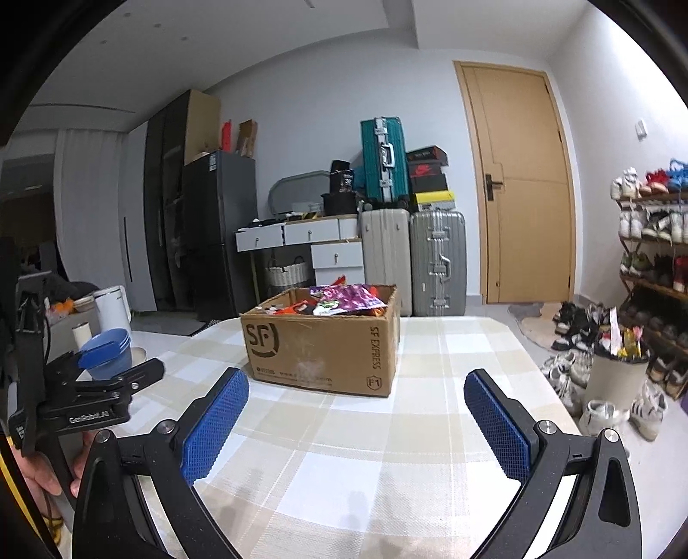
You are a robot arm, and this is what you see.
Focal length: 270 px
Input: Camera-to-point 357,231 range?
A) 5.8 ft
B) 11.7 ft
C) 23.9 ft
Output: A
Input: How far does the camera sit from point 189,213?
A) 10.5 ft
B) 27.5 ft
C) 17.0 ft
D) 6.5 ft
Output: D
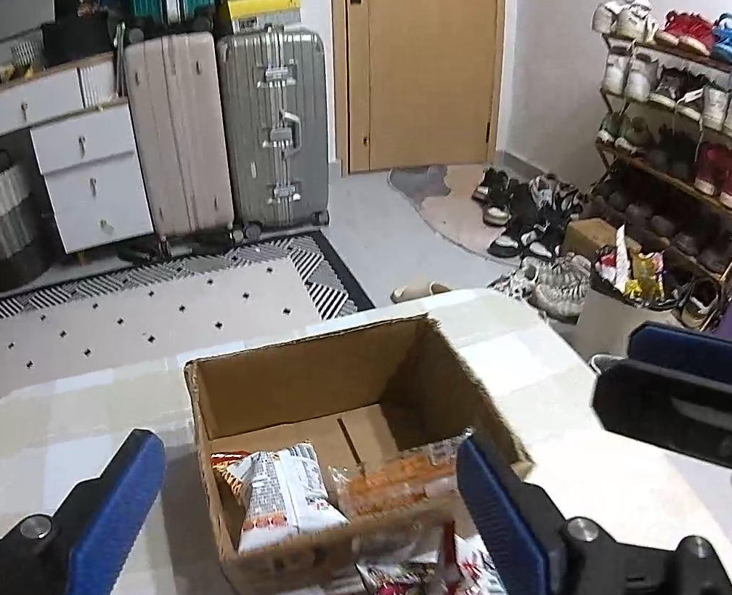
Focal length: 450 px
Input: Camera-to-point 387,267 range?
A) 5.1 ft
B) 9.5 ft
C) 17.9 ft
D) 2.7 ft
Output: A
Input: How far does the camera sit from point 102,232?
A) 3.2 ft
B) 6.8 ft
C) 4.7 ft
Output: C
